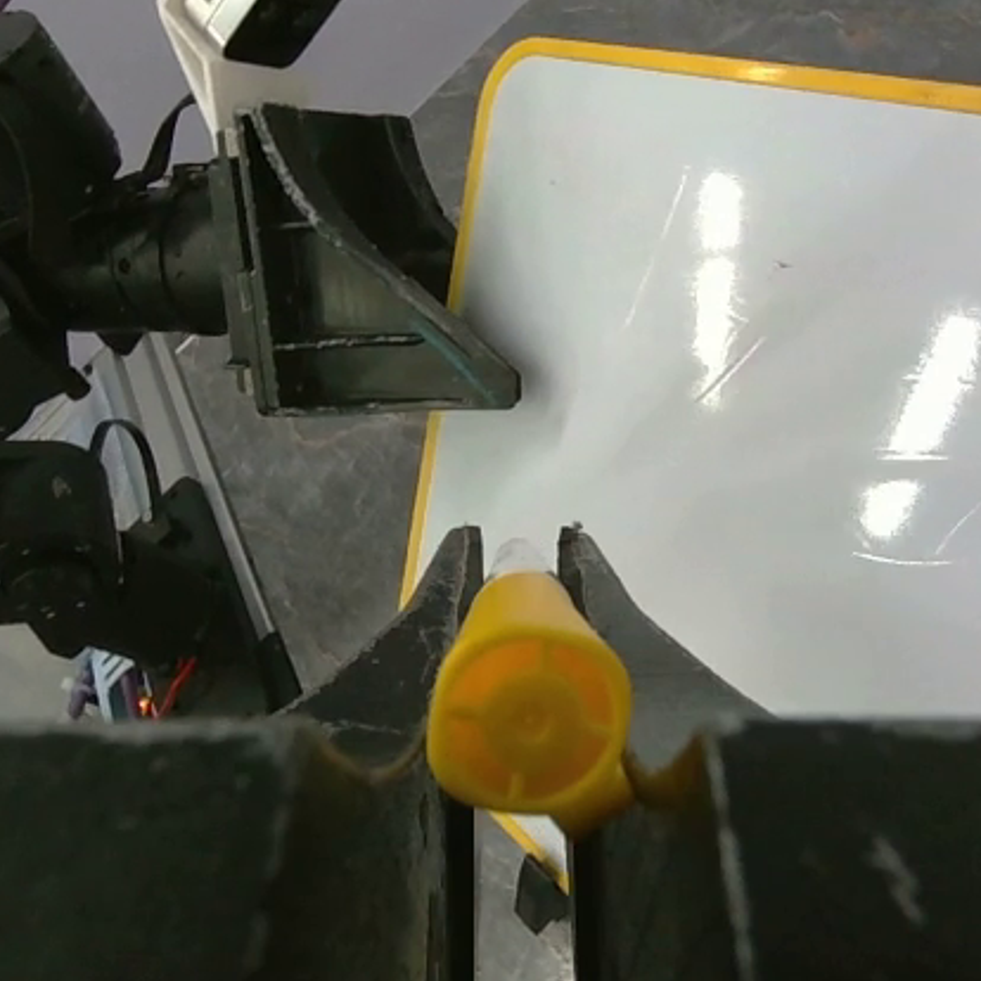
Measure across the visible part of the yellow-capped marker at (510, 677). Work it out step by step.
Real size ~ 1.5 cm
Edge pixels: (445, 657), (628, 714)
Size in pixels = sqrt((628 - 445)**2 + (714 - 657)**2) = 192 px
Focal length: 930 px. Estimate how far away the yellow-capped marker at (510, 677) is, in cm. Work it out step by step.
Depth = focal length * real size / size in pixels = 930 * 1.5 / 192 = 7.3 cm
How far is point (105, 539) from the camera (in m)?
0.440
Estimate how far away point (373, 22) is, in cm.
68.3
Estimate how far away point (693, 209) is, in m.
0.246
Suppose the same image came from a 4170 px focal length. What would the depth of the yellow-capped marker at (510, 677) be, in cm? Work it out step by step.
Depth = focal length * real size / size in pixels = 4170 * 1.5 / 192 = 32.6 cm
